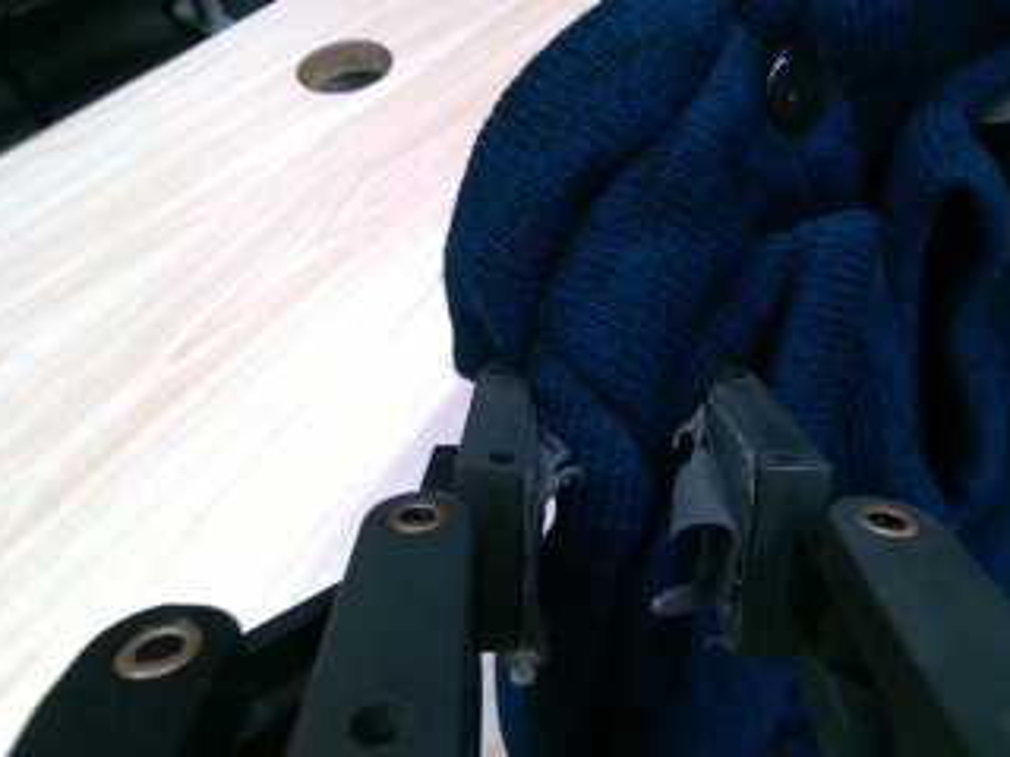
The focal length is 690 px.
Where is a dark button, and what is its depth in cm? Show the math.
Pixel: (796, 77)
Edges: (795, 45), (795, 134)
Size in the image = 134 − 45 = 89 px
Real size ≈ 1.4 cm
Distance = focal length × real size ÷ size in the image = 690 × 1.4 ÷ 89 = 10.9 cm
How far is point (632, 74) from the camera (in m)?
0.084
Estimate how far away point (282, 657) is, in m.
0.063
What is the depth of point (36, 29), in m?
1.646
